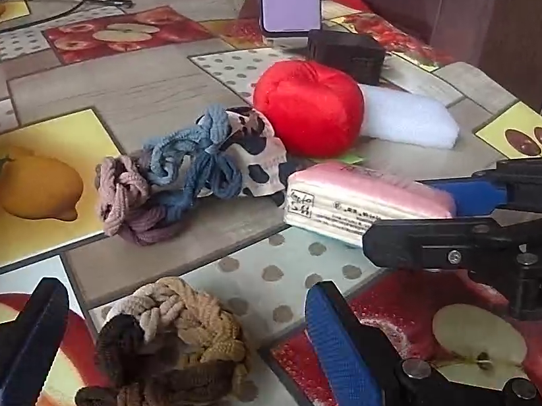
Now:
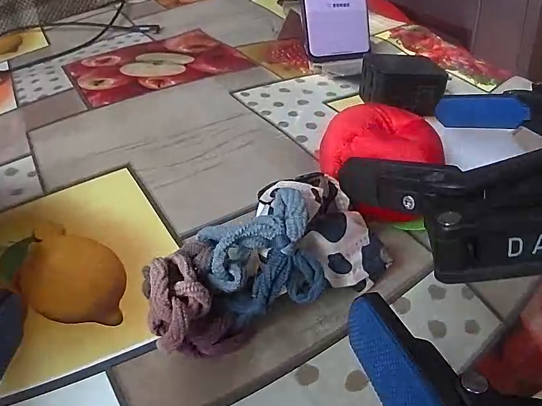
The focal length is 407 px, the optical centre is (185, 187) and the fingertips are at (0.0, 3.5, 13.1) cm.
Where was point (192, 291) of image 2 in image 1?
[133, 179]
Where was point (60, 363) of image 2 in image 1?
[22, 249]
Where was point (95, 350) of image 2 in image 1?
[52, 239]
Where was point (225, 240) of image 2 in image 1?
[162, 141]
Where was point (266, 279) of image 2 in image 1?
[192, 172]
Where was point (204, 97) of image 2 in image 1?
[164, 59]
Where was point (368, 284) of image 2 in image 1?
[284, 195]
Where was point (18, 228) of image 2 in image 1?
out of view
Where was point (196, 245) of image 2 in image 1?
[140, 152]
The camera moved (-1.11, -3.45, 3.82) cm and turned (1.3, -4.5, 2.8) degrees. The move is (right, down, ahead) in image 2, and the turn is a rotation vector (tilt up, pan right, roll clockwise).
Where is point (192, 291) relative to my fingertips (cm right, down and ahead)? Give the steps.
Same point in image 1: (133, 179)
Lens distortion: small
Without the rotation = (133, 179) rotated by (-1.3, 4.5, -2.8) degrees = (165, 190)
Disparity in y = 190 - 291 = -101 px
Pixels from centre = 190 - 187 = 3 px
Depth = (focal length * move down - pixels from centre * move ahead) / disparity = (407 * (-3.45) - 3 * 3.82) / (-101) = (-1404.15 - 11.46) / (-101) = -1415.61 / (-101) = 14.0 cm
Right of the camera = (x - centre x) * depth / focal length = (192 - 185) * 14.0 / 407 = 0.2 cm
Down from the camera = (y - centre y) * depth / focal length = (291 - 187) * 14.0 / 407 = 3.6 cm
From the fingertips = (right, down, depth) - fingertips = (0.2, 3.6, 14.0) - (0.0, 3.5, 13.1) = (0.2, 0.1, 0.9) cm
Would the fingertips close on that exact spot? maybe
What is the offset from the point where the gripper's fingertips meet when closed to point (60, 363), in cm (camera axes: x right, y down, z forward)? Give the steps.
Same point in image 1: (22, 249)
Lens distortion: too large to triangulate
Depth by eye ≈ 15.0 cm
Right of the camera ≈ -5.1 cm
Down from the camera ≈ 7.2 cm
From the fingertips = (right, down, depth) - fingertips = (-5.1, 7.2, 15.0) - (0.0, 3.5, 13.1) = (-5.1, 3.7, 1.9) cm
Would the fingertips close on that exact spot? no
